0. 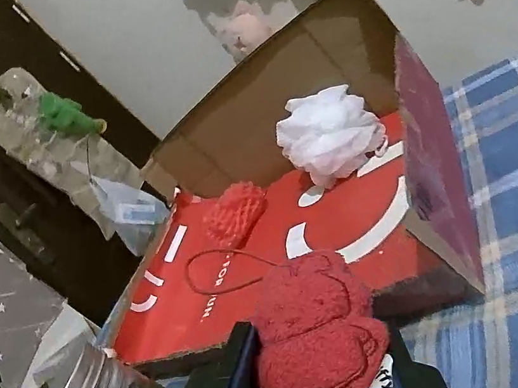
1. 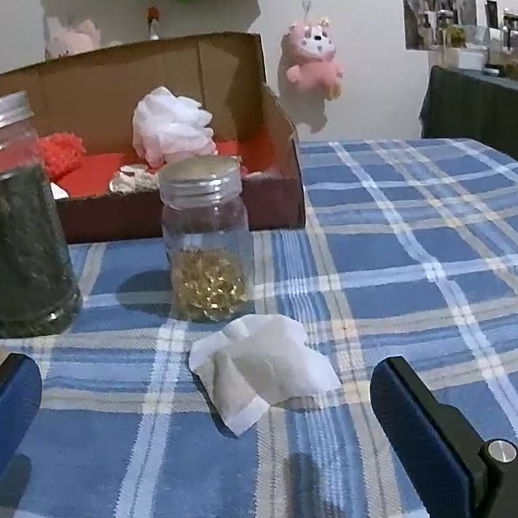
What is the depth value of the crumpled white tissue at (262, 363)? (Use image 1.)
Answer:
16.3 cm
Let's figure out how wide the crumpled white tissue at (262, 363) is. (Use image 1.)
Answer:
4.7 cm
